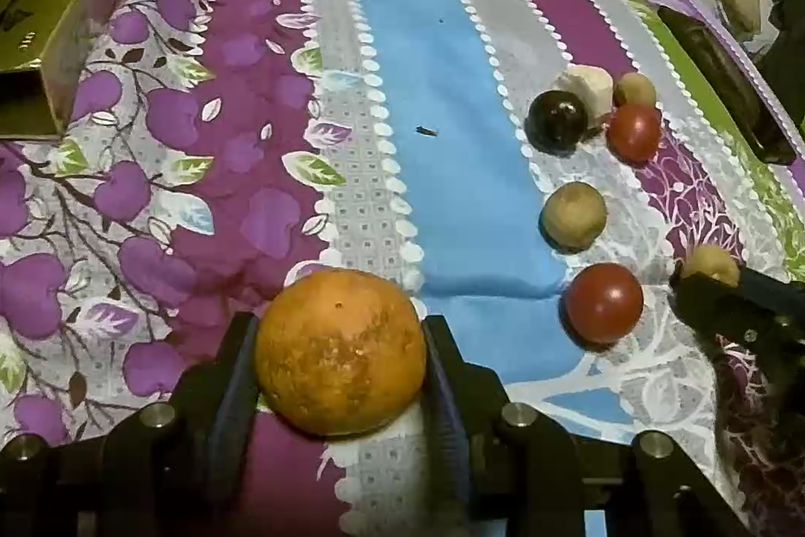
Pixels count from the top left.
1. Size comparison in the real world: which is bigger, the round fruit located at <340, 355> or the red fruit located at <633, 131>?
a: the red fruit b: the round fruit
b
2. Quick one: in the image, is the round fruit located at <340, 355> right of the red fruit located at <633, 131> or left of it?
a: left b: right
a
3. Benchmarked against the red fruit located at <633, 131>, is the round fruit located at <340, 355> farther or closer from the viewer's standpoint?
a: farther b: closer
b
